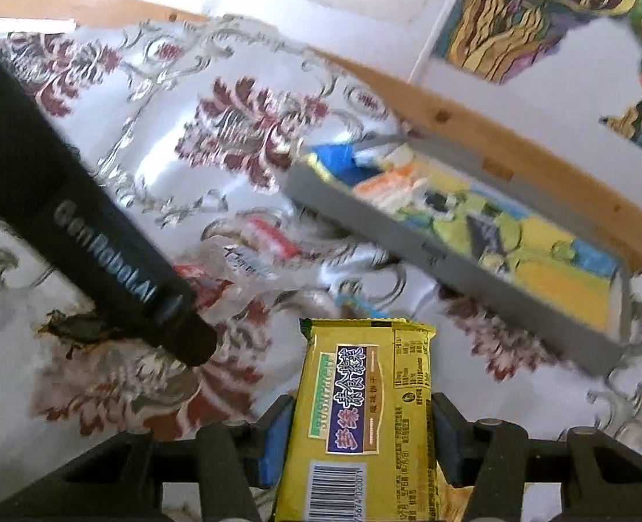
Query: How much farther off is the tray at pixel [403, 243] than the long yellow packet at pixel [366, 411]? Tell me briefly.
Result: 24.2 centimeters.
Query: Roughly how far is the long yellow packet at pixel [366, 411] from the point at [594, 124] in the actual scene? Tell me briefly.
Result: Straight line: 62.9 centimeters.
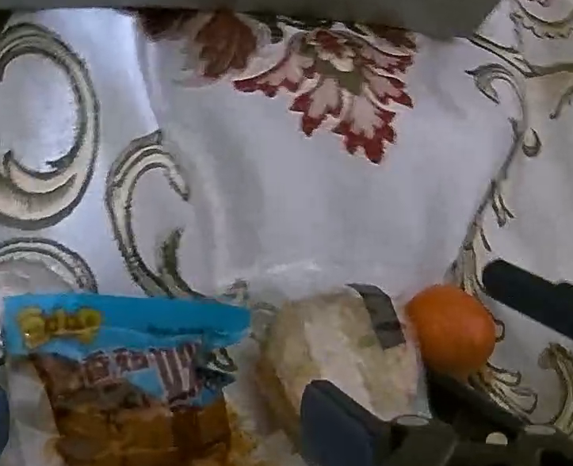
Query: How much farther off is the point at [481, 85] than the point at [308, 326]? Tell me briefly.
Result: 8.2 centimeters.
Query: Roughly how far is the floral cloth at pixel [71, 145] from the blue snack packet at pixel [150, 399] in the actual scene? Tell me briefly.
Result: Straight line: 7.7 centimeters.
